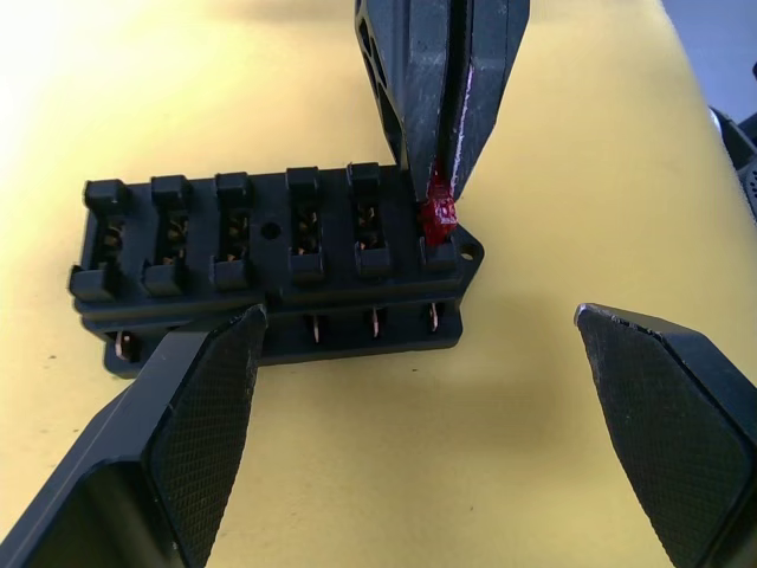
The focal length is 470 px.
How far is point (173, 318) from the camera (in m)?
0.109
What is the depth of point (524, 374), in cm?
12.2
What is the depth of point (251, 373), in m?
0.095
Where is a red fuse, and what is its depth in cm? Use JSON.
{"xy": [435, 215], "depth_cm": 10.3}
